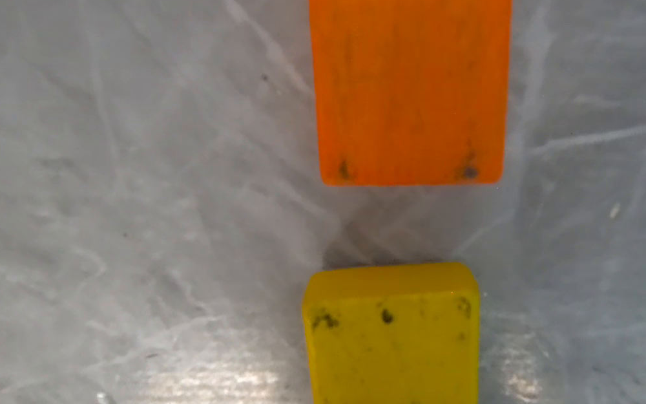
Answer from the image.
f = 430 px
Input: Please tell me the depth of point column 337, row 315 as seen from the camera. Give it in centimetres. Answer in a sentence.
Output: The distance between the lens and point column 337, row 315 is 7.1 centimeters.
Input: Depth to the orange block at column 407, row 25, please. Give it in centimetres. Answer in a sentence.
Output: The orange block at column 407, row 25 appears at a camera distance of 6.4 centimeters.
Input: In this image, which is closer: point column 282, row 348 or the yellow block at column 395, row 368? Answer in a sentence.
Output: For point column 282, row 348 versus the yellow block at column 395, row 368, closer to the camera is the yellow block at column 395, row 368.
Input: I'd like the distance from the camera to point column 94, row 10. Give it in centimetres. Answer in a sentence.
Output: Measured from the camera, point column 94, row 10 is 8.4 centimeters away.
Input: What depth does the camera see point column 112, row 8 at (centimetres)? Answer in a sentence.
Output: Point column 112, row 8 appears at a camera distance of 8.4 centimeters.
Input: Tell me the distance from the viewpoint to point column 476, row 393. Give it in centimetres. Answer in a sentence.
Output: The z-distance from the camera to point column 476, row 393 is 7.2 centimeters.
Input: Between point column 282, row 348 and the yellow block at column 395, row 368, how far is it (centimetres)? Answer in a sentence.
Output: The vector from the yellow block at column 395, row 368 to point column 282, row 348 has a length of 2.9 centimeters.
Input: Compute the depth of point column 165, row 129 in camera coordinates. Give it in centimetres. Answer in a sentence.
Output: Point column 165, row 129 appears at a camera distance of 8.6 centimeters.
